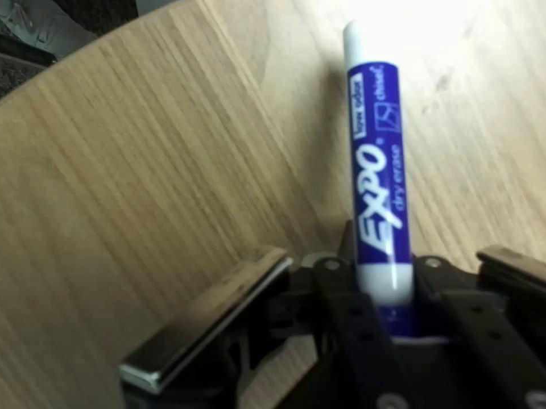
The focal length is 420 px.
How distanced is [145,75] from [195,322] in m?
0.12

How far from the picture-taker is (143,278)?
198 mm

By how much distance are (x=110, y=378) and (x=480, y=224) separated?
7.59 inches

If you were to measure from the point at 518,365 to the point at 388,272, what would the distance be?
0.153ft

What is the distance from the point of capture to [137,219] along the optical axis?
0.19m

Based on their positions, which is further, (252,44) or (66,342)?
(66,342)

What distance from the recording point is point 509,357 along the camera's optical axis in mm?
77

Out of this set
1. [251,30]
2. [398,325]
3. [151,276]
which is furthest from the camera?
[151,276]

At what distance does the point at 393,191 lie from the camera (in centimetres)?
12.3

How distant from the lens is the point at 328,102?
181mm

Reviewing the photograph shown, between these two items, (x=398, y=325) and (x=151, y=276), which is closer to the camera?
(x=398, y=325)

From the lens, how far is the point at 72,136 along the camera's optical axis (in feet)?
0.61

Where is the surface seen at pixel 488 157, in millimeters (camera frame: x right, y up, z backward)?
(97, 22, -184)

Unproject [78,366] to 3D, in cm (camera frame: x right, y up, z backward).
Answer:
(-9.4, -7.8, -20.7)

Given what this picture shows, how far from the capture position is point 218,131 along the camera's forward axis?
0.604 ft

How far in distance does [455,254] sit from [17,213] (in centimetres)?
20.1

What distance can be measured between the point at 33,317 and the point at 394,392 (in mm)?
189

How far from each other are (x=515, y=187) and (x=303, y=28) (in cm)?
11.9

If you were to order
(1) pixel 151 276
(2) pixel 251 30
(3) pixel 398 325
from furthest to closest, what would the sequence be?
(1) pixel 151 276 > (2) pixel 251 30 > (3) pixel 398 325

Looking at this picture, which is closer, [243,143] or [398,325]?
[398,325]

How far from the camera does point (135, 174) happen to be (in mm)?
189

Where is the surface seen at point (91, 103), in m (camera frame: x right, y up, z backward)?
(-0.077, 0.043, -0.183)

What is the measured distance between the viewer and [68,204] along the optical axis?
192 mm
